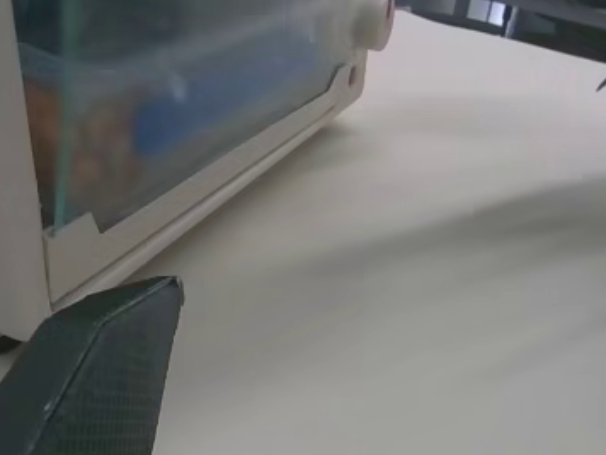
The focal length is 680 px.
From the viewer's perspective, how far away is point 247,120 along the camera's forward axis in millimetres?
319

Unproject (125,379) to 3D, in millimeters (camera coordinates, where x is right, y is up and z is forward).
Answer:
(-21, -18, 80)

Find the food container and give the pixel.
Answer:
(186,91)

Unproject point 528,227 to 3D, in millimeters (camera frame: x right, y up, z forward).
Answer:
(130, 0, 379)

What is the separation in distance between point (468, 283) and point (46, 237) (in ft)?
0.644

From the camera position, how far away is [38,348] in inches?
2.92

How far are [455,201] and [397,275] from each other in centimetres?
9.6

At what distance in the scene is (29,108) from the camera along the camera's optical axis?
19.3 centimetres

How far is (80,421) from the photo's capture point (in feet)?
0.225

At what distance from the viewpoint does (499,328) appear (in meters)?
0.291

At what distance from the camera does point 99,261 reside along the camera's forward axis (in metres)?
0.237

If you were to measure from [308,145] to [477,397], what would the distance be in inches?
9.27

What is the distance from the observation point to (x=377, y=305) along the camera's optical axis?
300 mm

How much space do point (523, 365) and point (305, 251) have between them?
0.120m

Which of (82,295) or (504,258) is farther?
(504,258)

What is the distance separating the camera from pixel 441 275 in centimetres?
32.8
